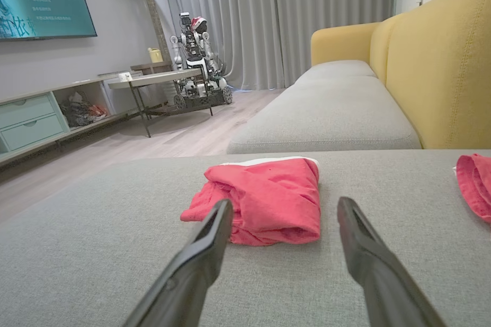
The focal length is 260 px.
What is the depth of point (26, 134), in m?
1.800
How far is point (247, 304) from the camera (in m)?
0.240
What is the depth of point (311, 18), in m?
3.453
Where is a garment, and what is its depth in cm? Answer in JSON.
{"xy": [264, 199], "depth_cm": 27.7}
